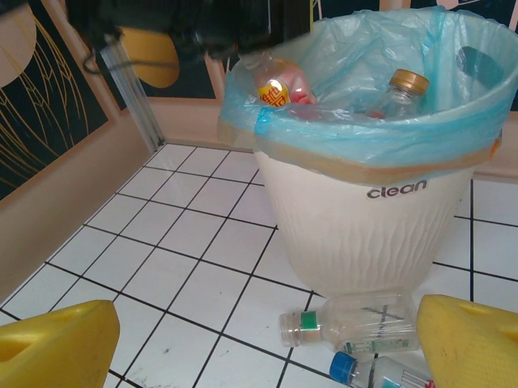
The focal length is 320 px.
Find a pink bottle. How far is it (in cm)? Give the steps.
Pixel: (281, 84)
Edge pixels: (257, 90), (301, 69)
Size in pixels = sqrt((301 - 257)**2 + (90 - 69)**2) = 49 px
Physical size ~ 5.2 cm
Distance from the camera = focal length * physical size / size in pixels = 320 * 5.2 / 49 = 34.0 cm
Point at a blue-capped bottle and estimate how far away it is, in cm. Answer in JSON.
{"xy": [382, 372], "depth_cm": 36.3}
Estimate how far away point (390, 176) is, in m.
0.247
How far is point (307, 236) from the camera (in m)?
0.358
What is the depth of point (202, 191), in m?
0.679
